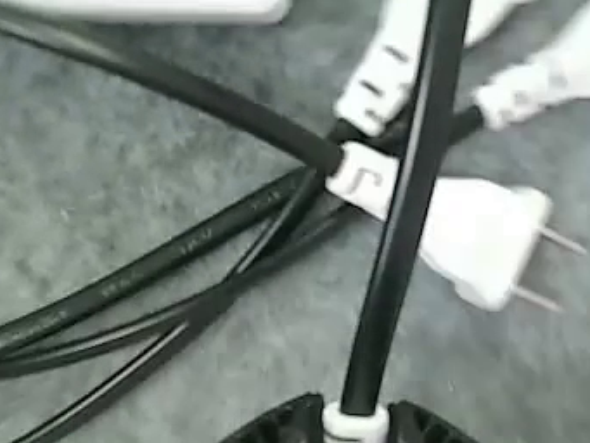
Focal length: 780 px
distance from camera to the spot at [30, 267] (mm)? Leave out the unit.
162
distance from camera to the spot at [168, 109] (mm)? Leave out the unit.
164
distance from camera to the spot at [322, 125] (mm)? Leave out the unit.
161
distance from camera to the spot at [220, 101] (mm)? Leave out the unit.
135
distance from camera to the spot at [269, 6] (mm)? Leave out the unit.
136
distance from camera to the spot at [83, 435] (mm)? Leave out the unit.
167
